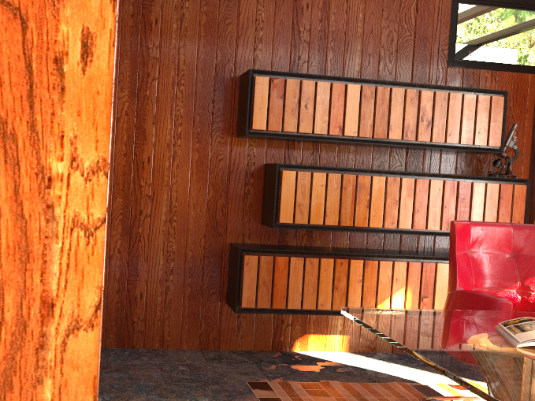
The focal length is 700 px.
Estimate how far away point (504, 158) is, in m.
4.421
